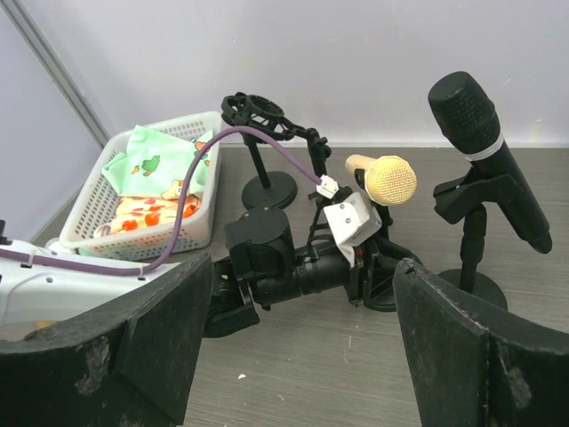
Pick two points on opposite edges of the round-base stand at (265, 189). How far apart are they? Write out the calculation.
Physical size: about 11.2 cm
Endpoints: (243, 189), (297, 189)
Apparent size = 297 - 243 = 54 px
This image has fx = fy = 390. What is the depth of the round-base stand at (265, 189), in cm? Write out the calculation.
Distance = focal length * physical size / apparent size = 390 * 11.2 / 54 = 80.9 cm
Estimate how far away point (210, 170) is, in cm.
69.3
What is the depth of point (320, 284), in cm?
44.0
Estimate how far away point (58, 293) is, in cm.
33.5
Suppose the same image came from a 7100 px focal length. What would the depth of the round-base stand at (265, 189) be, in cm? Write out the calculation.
Distance = focal length * physical size / apparent size = 7100 * 11.2 / 54 = 1472.6 cm
